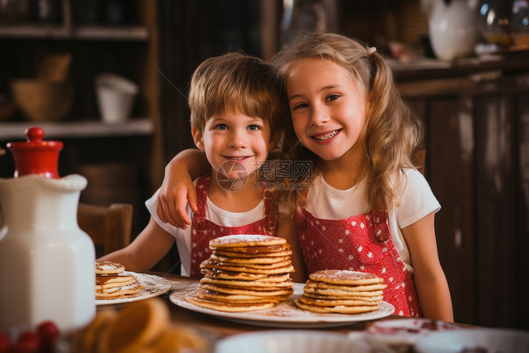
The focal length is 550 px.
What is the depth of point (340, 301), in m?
0.879
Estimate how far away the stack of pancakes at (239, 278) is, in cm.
93.0
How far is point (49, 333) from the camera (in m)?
0.572
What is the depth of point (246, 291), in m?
0.916
